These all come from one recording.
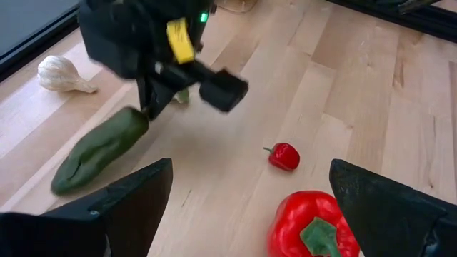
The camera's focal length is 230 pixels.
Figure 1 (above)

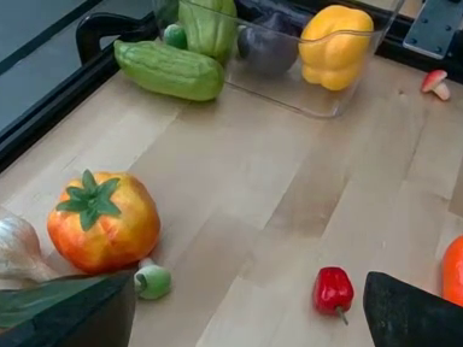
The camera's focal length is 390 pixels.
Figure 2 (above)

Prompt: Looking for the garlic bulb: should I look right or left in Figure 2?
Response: left

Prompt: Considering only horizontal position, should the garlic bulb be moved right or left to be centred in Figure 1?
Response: right

